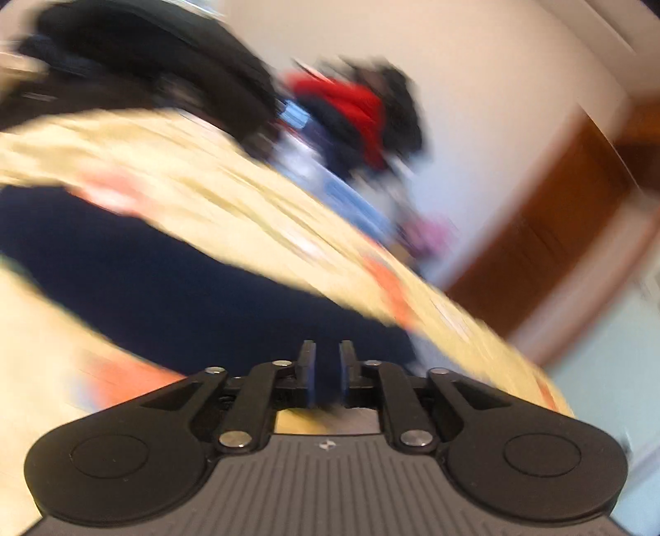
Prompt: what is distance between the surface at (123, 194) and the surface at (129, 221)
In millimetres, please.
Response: Around 44 millimetres.

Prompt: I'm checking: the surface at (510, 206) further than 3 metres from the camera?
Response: no

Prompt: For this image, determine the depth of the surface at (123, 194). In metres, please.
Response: Its depth is about 0.247 metres.

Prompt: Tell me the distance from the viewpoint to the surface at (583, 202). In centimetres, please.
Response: 181.5 centimetres, roughly.

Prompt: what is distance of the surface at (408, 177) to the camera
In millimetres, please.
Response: The surface at (408, 177) sits about 2150 millimetres away.

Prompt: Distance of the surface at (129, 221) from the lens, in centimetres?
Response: It's 22.9 centimetres away.

